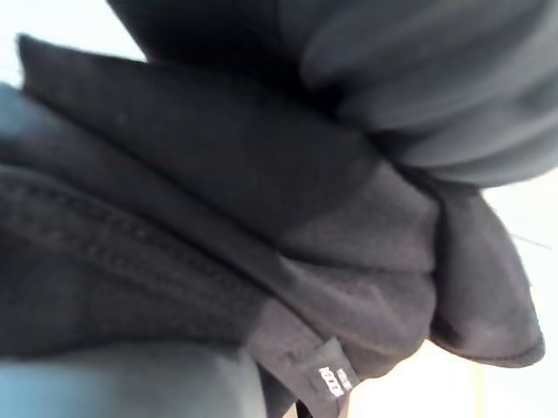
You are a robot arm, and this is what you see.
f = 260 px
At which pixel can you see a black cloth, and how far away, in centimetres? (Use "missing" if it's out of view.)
column 219, row 226, 7.0 centimetres
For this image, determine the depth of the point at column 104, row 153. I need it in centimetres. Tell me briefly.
I'd say 6.1 centimetres.
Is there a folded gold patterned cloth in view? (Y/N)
N
